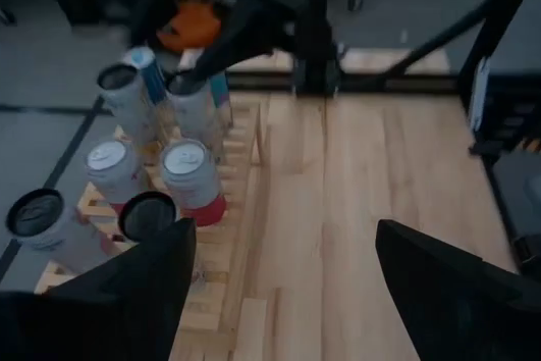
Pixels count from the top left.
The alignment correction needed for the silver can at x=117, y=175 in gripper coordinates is 18.8 centimetres left and 7.5 centimetres down.
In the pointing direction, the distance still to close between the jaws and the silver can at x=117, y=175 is 27.9 centimetres.
